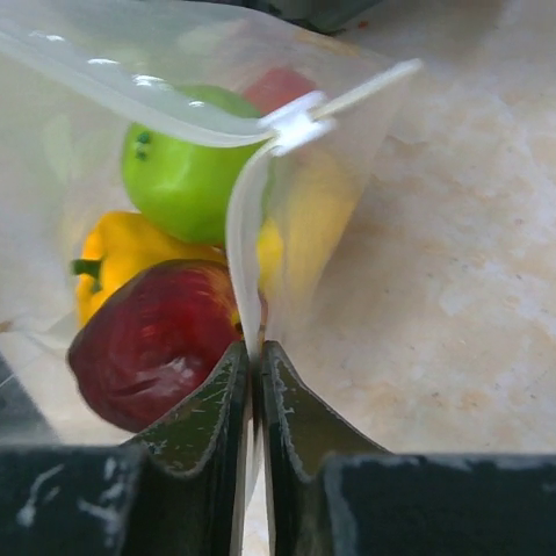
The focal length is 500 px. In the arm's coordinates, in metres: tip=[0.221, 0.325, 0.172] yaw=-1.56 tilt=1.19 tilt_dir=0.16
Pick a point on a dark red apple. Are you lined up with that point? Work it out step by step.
Dark red apple: pixel (151, 343)
Spot straight below the gripper: (357, 392)
Offset right in the picture ≈ -0.043 m
Offset up in the picture ≈ 0.006 m
Picture right, in the arm's axes = (cos(yaw), sin(yaw)) = (cos(-1.56), sin(-1.56)) = (0.011, -1.000)
Picture up, in the arm's axes = (-sin(yaw), cos(yaw)) = (1.000, 0.011)
Move = offset right × picture right + offset up × picture up = -0.043 × (0.011, -1.000) + 0.006 × (1.000, 0.011) = (0.006, 0.043) m
Goal = tip + move = (0.221, 0.325) + (0.006, 0.043) = (0.227, 0.368) m
Distance to move = √(0.006² + 0.043²) = 0.043 m
Lined up (within 0.02 m)? 0.043 ≥ 0.02, so no
